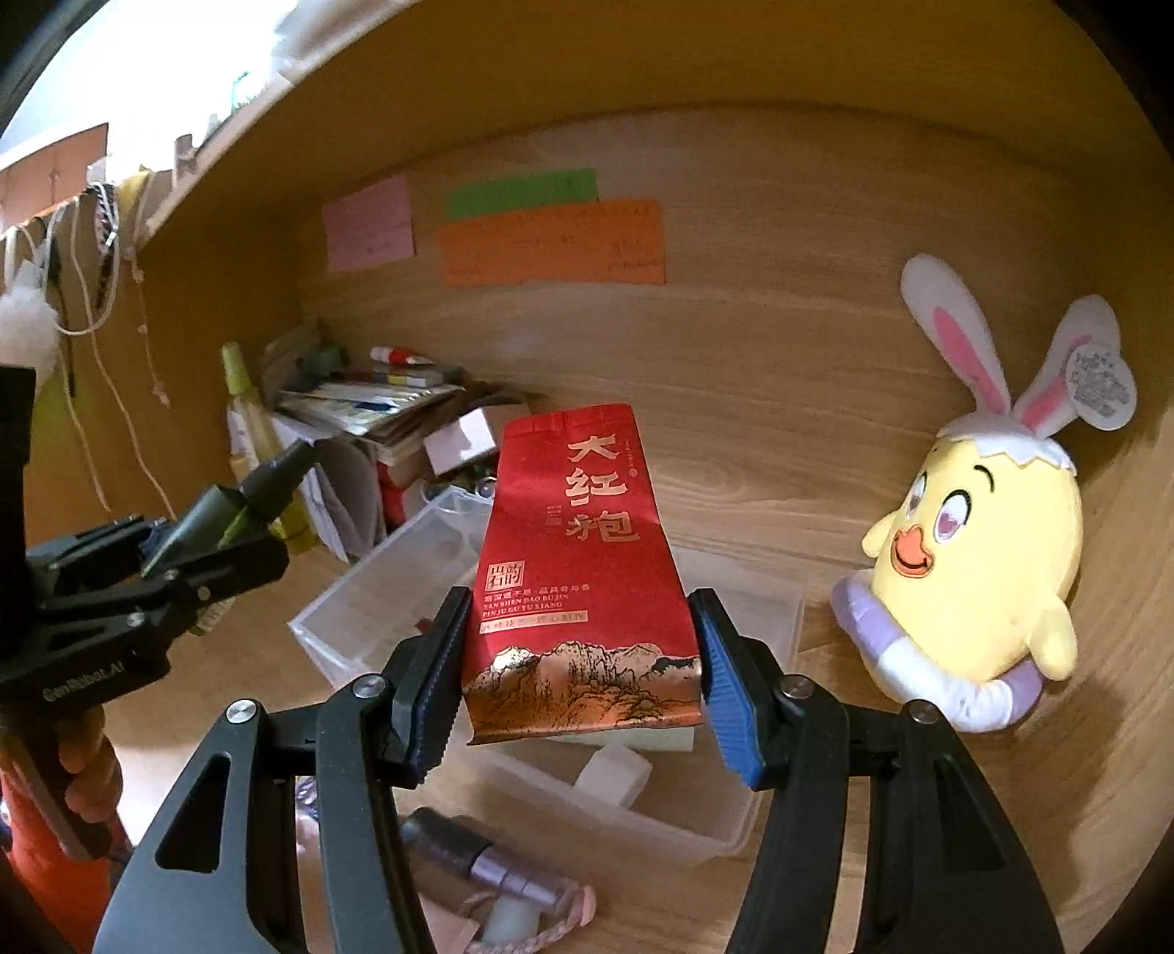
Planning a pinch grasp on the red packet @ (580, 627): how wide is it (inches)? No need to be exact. 2 in
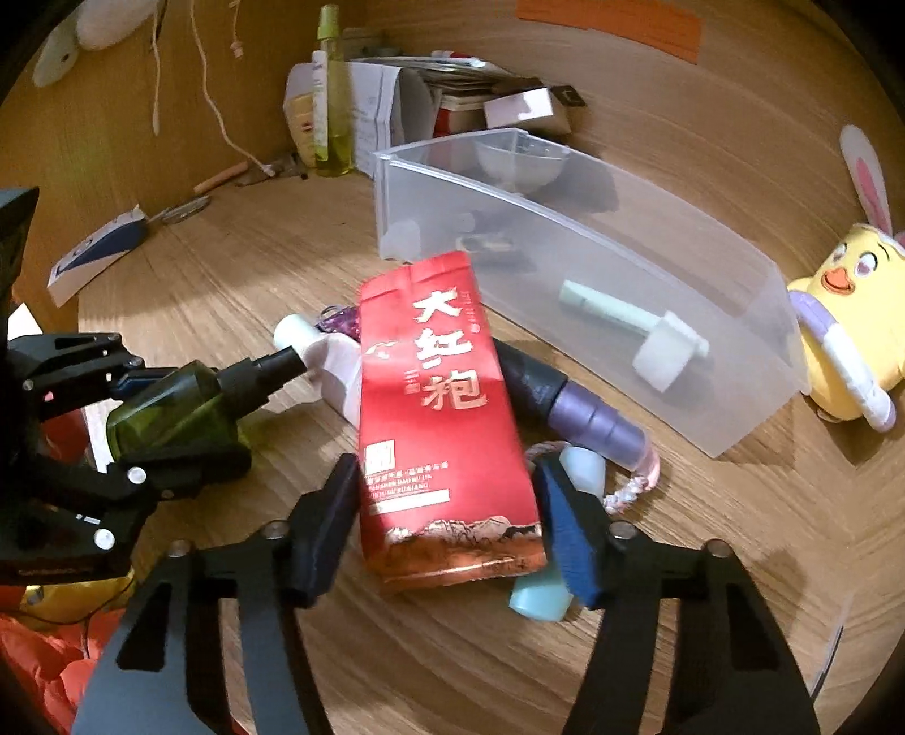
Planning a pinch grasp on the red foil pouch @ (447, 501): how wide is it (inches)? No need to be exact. 2 in
